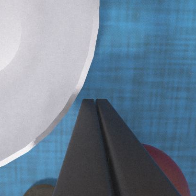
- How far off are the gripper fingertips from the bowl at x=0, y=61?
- The fingertips are 0.085 m from the bowl at x=0, y=61.
